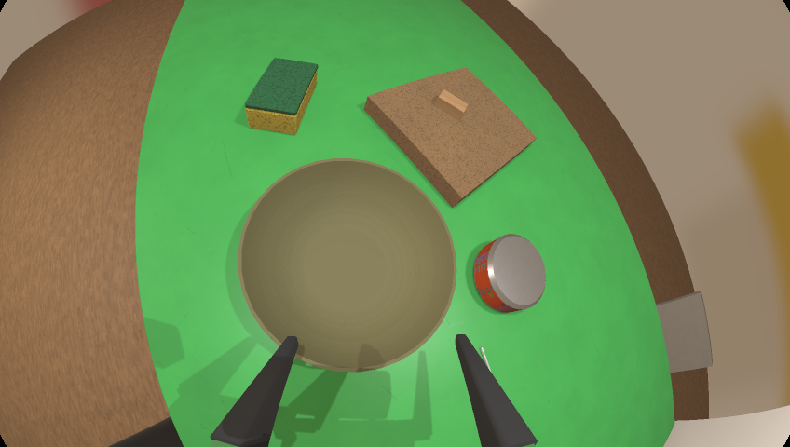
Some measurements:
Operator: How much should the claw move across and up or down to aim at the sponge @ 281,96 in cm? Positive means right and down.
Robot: (-10.9, -16.6)
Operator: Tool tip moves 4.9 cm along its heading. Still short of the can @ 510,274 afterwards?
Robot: yes
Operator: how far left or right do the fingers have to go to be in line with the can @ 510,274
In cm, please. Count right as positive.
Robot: 13.3
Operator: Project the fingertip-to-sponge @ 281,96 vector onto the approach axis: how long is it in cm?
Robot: 17.7
